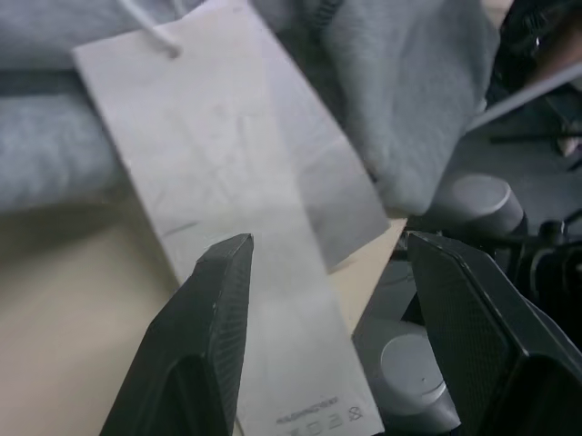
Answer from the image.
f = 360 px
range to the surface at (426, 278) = 10 centimeters
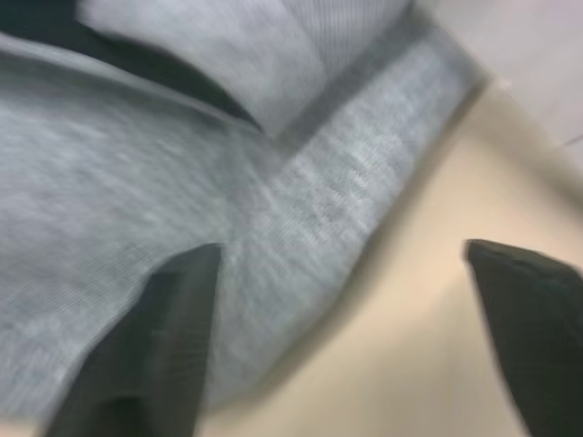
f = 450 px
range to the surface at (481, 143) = 14 centimeters
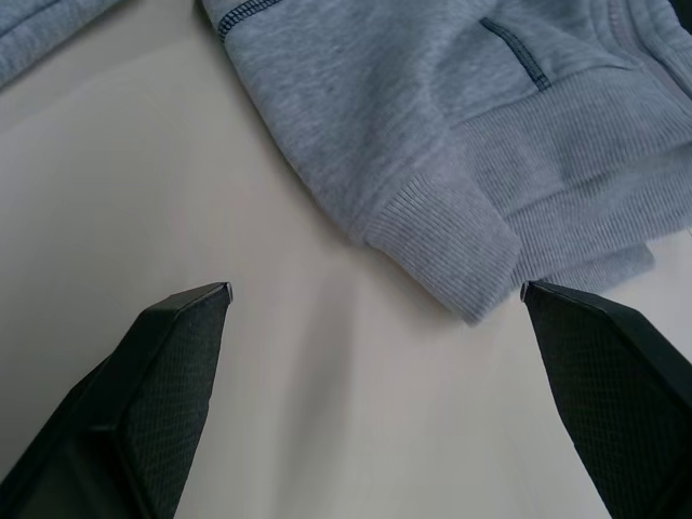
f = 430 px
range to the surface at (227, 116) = 16 centimeters
